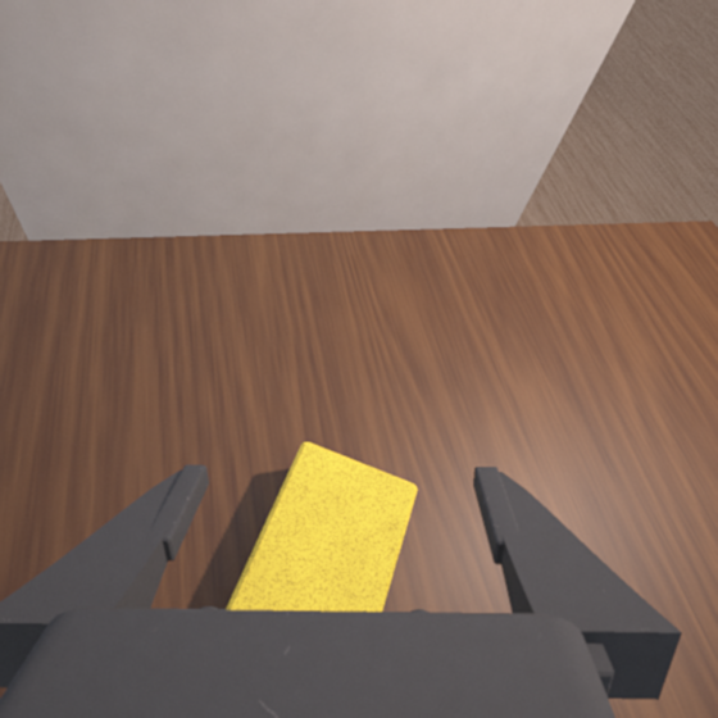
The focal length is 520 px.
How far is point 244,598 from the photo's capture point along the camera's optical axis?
223 millimetres

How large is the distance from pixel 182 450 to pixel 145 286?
0.404 feet

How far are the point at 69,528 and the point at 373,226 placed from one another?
61.5 centimetres

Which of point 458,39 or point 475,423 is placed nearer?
point 475,423

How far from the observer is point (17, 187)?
60.8 centimetres

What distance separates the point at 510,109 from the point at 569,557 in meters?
0.671

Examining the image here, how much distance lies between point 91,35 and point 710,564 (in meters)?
0.653

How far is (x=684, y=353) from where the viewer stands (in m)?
0.396

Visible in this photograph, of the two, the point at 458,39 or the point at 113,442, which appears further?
the point at 458,39

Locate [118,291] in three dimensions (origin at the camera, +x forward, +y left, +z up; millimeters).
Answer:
(343, 157, 44)

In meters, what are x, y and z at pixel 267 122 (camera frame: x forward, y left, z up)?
(0.606, 0.106, 0.274)

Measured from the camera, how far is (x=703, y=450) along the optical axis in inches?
13.71

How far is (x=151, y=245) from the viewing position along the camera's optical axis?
1.213 feet

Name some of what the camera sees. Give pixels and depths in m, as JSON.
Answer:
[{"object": "sponge", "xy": [327, 537], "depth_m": 0.243}]

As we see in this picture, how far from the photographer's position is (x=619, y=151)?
230.2 centimetres

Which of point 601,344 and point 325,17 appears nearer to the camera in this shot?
point 601,344

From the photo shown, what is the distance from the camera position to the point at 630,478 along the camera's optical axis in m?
0.327

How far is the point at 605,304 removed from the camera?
41.1 centimetres
